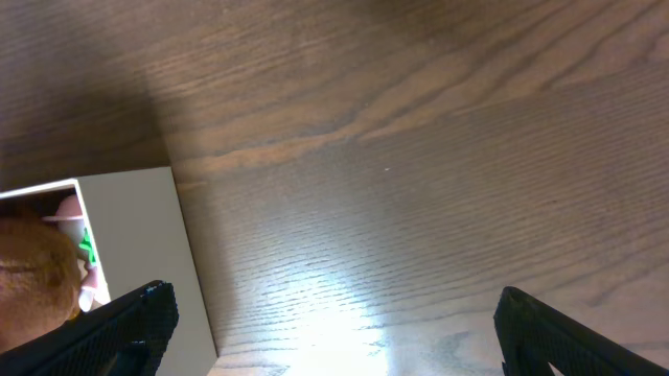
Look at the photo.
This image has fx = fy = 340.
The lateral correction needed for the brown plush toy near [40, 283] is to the left.
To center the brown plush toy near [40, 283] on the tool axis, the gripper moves 228 mm to the left and 107 mm down.
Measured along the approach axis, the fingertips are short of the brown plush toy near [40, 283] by 133 mm.
